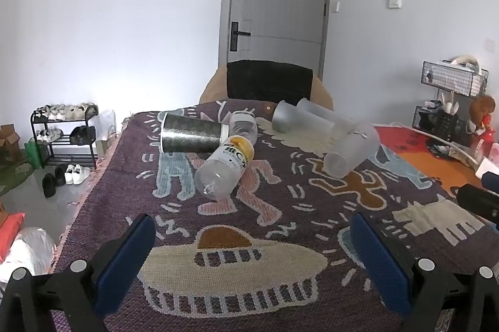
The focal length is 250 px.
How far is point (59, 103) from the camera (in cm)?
165.9
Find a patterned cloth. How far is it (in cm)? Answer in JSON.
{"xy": [252, 290], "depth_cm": 22.8}
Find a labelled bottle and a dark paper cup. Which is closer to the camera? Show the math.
Labelled bottle: pixel (217, 177), depth ≈ 35.2 cm
Dark paper cup: pixel (184, 134), depth ≈ 47.5 cm
Depths: 35.2 < 47.5
Answer: labelled bottle
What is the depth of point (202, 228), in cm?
31.5
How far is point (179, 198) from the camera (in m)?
0.37
